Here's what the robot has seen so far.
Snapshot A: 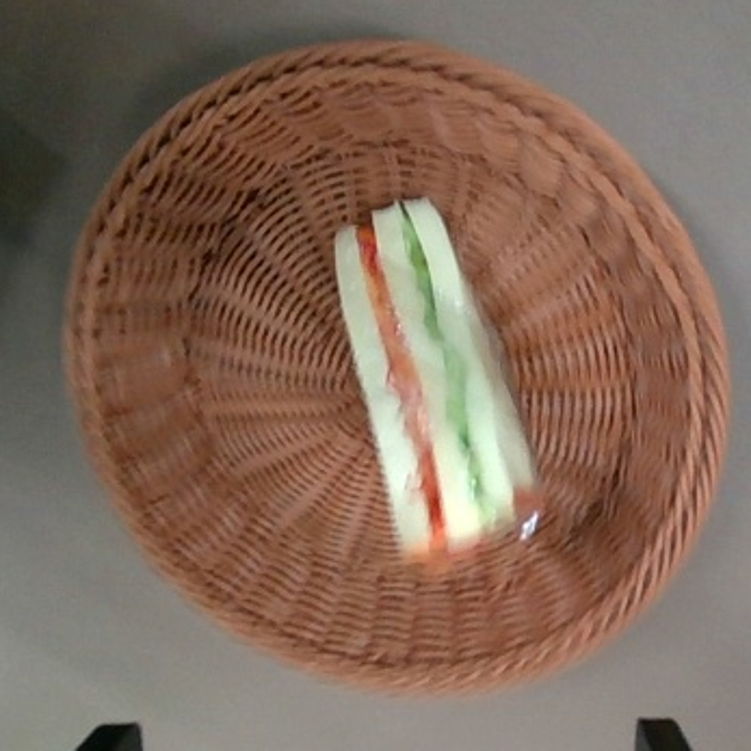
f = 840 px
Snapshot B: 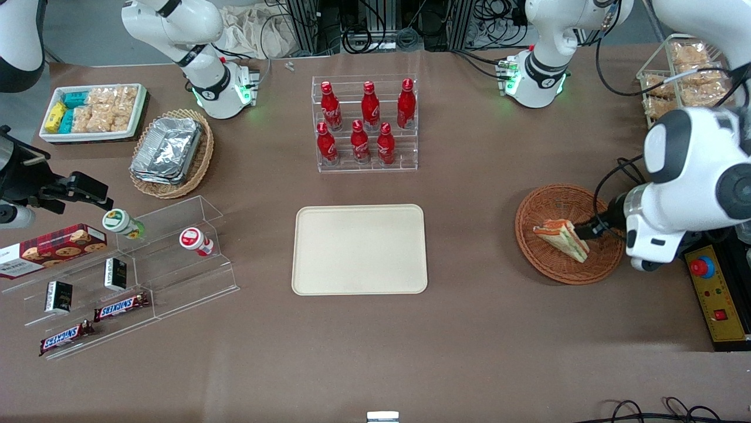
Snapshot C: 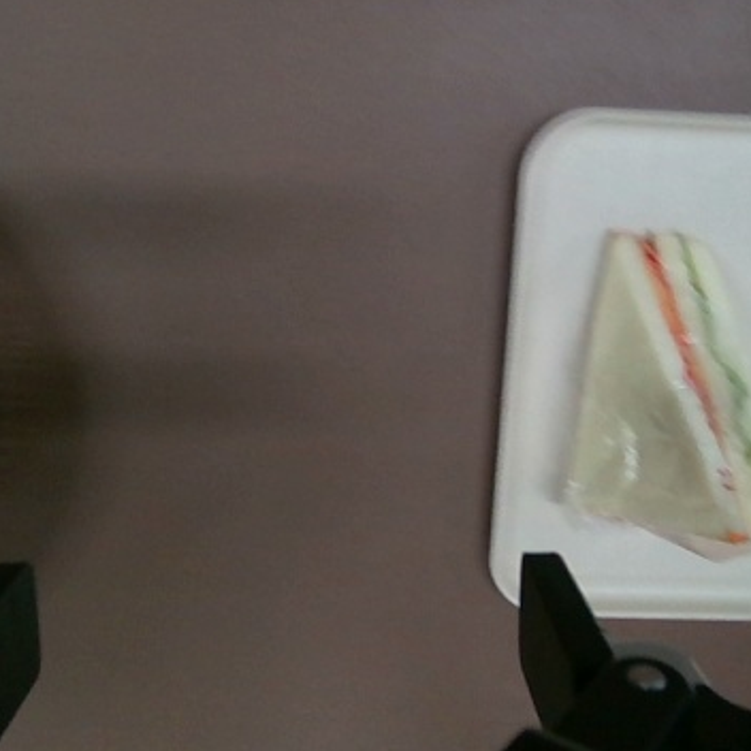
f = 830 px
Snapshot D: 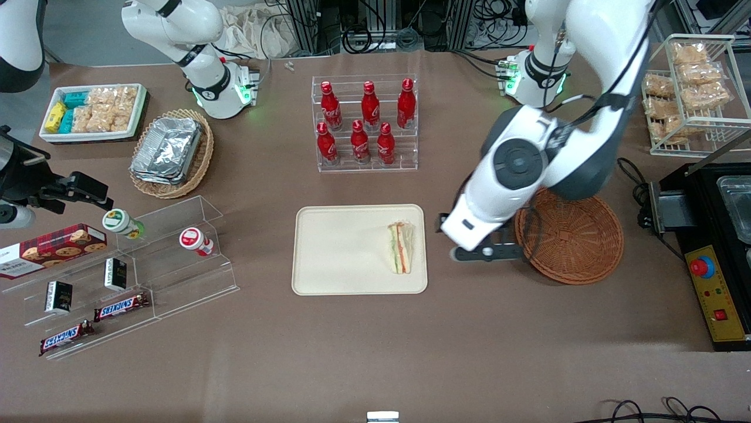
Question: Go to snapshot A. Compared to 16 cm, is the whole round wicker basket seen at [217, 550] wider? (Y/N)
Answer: Y.

